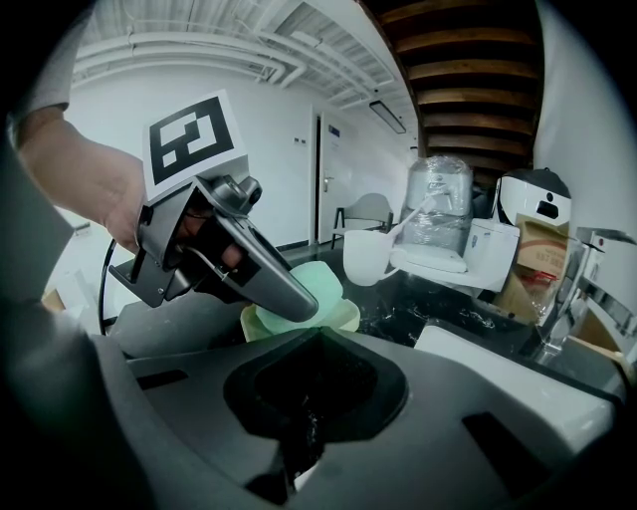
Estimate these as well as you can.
Operator: Distance to the surface at 421,159 exceeds distance to the surface at 226,310 by how much?
Robot: 2.4 feet.
Operator: What depth would a depth sensor at the camera report for the surface at 276,168?
Robot: 5.7 feet.
Operator: Which sits closer to the camera, the surface at 317,190 or the surface at 416,231, in this frame?
Robot: The surface at 416,231.
Operator: What is the distance between the surface at 279,162 and the surface at 317,190, measured point to point?
Robot: 2.4 feet.
Operator: Is the surface at 279,162 less than 10 feet away from where the picture was taken?
Robot: Yes.
Operator: From the camera's point of view, is the surface at 371,133 more than 6 feet away?
Robot: Yes.
